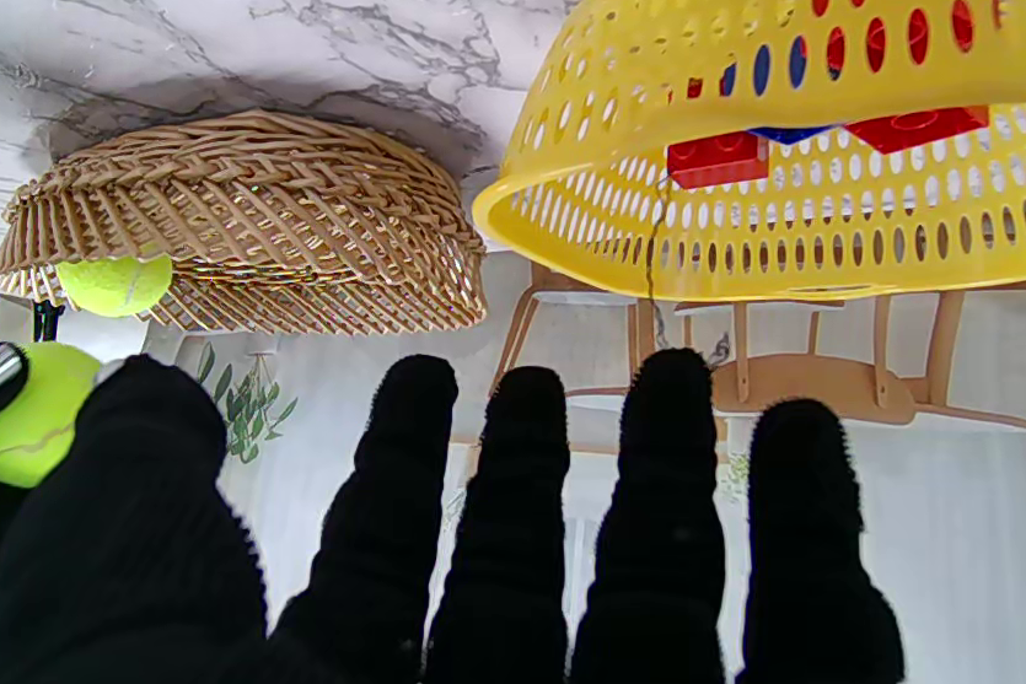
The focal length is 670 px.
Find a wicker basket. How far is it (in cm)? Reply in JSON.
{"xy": [299, 213], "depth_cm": 27.2}
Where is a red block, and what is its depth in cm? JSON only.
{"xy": [724, 157], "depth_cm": 23.4}
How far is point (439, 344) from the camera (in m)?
0.843
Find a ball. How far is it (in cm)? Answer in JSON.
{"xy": [20, 443], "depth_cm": 27.3}
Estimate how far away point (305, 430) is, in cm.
89.8
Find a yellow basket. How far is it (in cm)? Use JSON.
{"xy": [1003, 204], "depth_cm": 22.4}
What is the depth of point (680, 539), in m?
0.110
